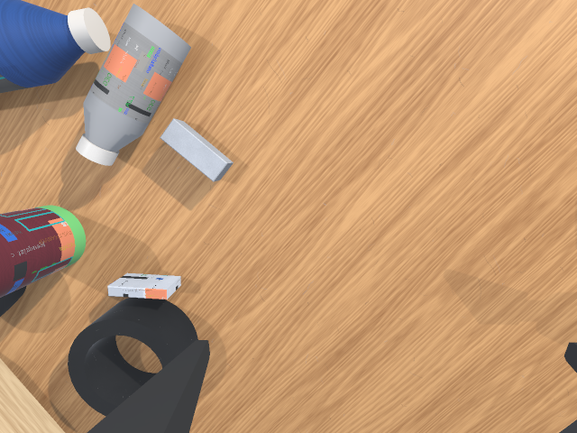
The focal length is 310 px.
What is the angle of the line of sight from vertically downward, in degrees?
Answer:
12
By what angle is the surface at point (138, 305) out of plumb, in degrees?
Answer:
0
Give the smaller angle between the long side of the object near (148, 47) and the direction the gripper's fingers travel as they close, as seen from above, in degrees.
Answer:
55
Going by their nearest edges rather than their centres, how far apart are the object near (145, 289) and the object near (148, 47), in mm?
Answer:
110
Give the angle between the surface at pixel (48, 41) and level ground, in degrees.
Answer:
37
